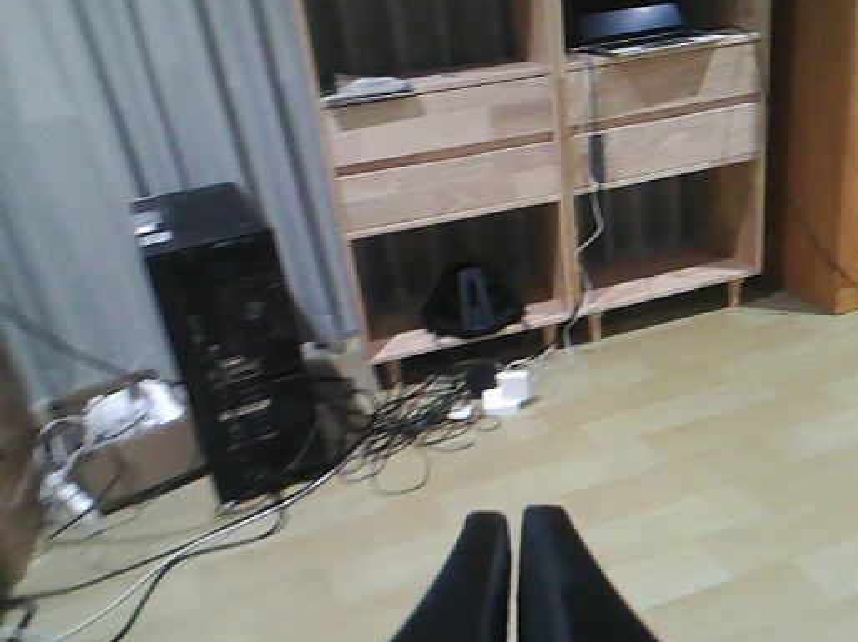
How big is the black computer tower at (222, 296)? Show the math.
Physical size ≈ 73.0 cm
Opposite edges: (190, 191), (282, 486)
Size in the image = √((282 - 190)² + (486 - 191)²) = 309 px
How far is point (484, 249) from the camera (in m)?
2.52
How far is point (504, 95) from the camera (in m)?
1.99
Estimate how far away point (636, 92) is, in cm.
209.5
